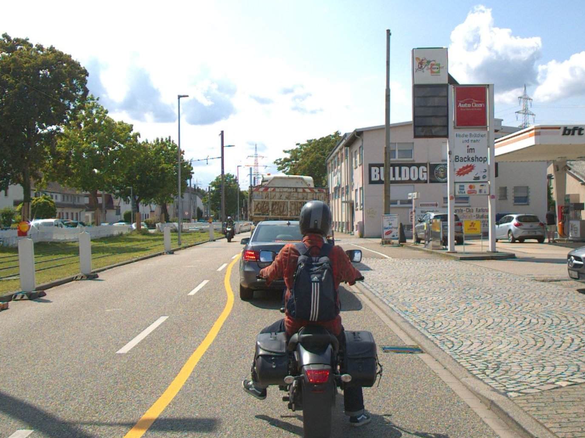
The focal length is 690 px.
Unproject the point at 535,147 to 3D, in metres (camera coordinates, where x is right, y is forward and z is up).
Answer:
(10.85, 30.56, 3.04)

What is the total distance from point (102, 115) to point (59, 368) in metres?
53.3

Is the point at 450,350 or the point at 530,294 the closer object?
the point at 450,350

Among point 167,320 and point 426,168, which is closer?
point 167,320

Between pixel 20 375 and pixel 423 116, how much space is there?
20.6m

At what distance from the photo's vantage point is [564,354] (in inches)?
294

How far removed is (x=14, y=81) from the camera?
127 ft

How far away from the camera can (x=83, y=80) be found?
4141 centimetres

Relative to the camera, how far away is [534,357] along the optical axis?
7.37 metres

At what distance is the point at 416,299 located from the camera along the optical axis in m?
12.8

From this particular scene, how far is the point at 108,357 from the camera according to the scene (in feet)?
25.4

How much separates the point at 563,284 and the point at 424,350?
23.9 ft

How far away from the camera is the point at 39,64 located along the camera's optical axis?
39.0 meters

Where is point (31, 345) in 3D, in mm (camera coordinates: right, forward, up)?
(-3298, 8721, -1521)

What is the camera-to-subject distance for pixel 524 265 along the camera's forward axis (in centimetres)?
2051

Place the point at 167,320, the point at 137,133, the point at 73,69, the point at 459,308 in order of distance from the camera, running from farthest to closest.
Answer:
the point at 137,133
the point at 73,69
the point at 459,308
the point at 167,320

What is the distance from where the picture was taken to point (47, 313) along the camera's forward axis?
1193cm

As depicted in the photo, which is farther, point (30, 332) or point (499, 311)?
point (499, 311)

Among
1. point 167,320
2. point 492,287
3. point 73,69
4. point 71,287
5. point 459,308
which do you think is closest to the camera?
point 167,320

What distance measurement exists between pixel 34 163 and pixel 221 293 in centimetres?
3156

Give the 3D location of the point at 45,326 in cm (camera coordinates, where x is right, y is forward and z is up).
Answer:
(-370, 1034, -154)

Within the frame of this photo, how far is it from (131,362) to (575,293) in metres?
8.68

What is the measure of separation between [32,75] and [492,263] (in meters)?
28.8
